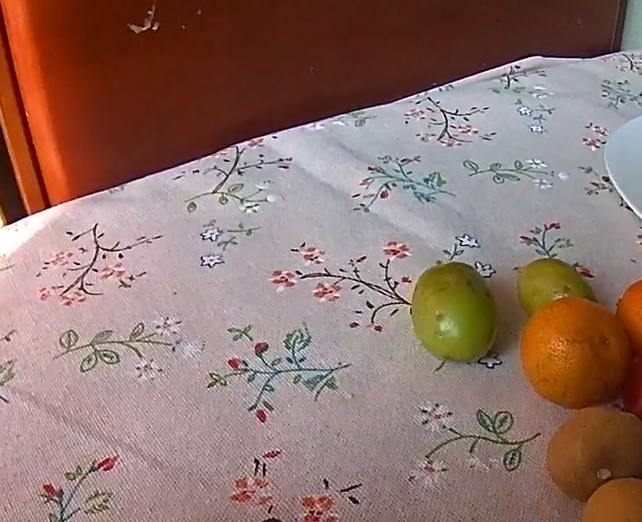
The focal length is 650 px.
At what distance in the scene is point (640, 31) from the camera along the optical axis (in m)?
0.469

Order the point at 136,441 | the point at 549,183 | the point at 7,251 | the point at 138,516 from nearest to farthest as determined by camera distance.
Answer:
the point at 138,516, the point at 136,441, the point at 7,251, the point at 549,183

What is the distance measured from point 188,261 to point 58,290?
0.053 m

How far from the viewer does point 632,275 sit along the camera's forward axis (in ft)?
0.782

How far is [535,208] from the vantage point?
0.918 feet

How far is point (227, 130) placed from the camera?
33.9 cm

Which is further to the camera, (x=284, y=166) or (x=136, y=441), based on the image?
(x=284, y=166)

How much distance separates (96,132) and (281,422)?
191 mm

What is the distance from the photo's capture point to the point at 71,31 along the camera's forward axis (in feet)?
0.884

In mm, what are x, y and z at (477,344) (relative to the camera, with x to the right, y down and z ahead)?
(48, 25, 193)

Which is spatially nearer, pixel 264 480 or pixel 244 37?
pixel 264 480

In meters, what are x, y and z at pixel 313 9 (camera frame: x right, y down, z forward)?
(-0.005, -0.136, 0.328)

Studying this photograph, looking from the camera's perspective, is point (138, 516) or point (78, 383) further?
point (78, 383)

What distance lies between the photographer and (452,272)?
0.671 ft

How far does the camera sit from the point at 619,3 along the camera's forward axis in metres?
0.450

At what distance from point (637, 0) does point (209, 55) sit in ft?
1.191

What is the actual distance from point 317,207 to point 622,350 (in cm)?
14.7

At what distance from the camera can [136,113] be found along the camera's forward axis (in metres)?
0.308

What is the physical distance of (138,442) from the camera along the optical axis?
0.579 ft

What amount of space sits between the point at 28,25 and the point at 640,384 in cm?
28.1

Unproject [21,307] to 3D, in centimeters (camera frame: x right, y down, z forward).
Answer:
(-11.7, 1.4, 23.3)

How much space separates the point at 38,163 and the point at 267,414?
19.7 cm

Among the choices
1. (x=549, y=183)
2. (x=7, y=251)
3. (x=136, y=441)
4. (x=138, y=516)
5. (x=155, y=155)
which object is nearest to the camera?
(x=138, y=516)
